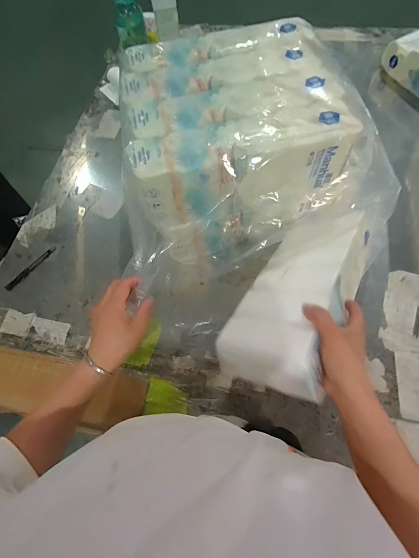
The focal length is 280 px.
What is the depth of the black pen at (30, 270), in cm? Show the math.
Edges: (6, 290), (55, 245)
True size parallel to the image plane ≈ 16.1 cm
Size in the image = √((55 − 6)² + (290 − 245)²) = 67 px
Distance from the camera = focal length × true size / size in the image = 280 × 16.1 / 67 = 67.3 cm
